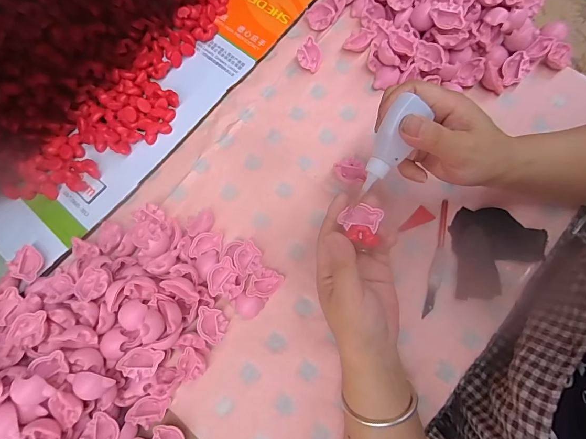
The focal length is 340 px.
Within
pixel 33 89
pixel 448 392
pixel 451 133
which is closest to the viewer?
pixel 451 133

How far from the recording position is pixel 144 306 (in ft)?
1.035

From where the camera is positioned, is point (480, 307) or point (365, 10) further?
point (365, 10)

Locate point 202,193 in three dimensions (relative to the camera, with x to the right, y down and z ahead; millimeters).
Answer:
(-100, -29, 376)

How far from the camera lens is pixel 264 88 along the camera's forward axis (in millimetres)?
402

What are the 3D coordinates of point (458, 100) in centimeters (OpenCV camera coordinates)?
(12.3, -8.9, 25.4)

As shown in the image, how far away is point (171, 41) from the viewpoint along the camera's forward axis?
40.5 cm

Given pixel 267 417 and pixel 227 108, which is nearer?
pixel 267 417

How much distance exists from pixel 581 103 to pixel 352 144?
0.256 metres

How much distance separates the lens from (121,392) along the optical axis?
319 mm

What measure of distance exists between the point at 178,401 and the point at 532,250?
1.227ft

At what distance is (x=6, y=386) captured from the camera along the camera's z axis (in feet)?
0.899

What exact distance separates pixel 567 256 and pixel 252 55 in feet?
1.254

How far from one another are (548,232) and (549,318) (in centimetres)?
9.6

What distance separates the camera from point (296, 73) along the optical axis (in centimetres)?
40.3

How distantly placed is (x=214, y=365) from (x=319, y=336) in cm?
10.6

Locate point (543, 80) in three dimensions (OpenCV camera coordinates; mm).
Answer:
(281, -156, 381)

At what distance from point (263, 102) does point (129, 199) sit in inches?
7.32

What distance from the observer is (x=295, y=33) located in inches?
16.34

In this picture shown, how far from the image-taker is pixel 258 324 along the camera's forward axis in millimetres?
339

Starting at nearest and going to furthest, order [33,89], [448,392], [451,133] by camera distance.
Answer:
[451,133], [448,392], [33,89]

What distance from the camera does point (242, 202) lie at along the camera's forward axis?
371mm

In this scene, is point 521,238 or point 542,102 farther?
point 542,102
